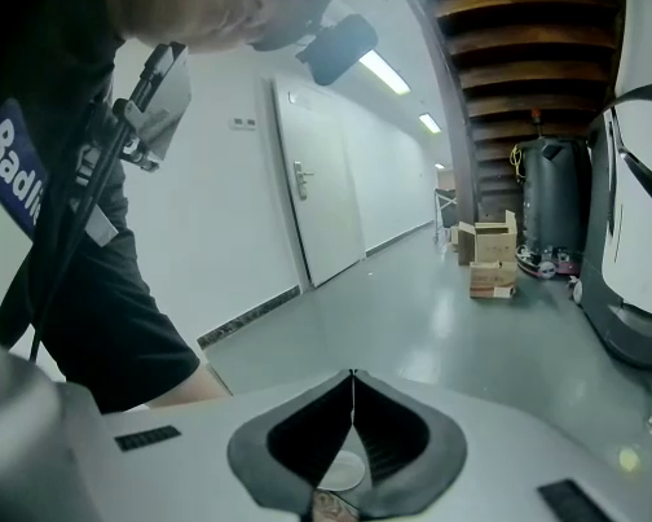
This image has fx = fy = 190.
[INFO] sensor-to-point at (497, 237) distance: 0.90 meters
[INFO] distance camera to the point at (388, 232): 2.87 meters
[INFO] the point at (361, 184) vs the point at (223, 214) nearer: the point at (223, 214)
